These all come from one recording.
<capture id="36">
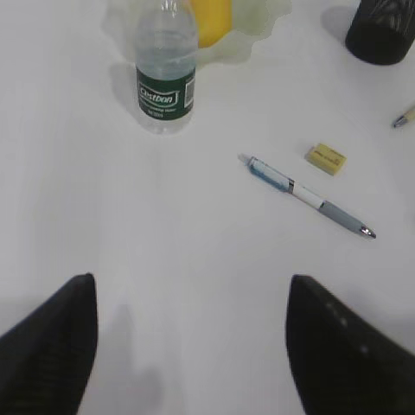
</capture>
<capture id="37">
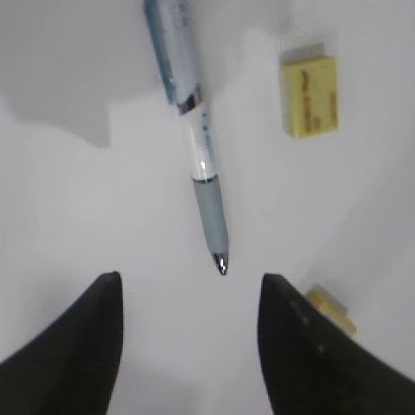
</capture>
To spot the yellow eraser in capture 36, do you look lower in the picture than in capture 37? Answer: yes
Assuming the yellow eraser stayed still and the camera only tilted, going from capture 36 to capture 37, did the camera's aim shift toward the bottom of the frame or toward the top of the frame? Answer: toward the bottom of the frame
